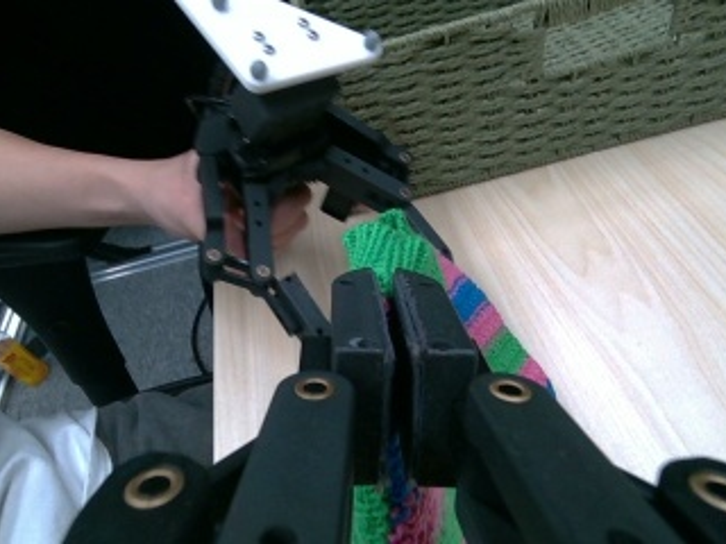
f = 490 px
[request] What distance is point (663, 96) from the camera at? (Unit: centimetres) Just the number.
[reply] 35.1
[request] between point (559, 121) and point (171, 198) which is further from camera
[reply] point (559, 121)
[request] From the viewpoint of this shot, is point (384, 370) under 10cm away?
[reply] Yes
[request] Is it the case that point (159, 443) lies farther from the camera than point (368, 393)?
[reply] Yes
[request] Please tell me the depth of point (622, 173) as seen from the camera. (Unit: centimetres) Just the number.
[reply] 35.6
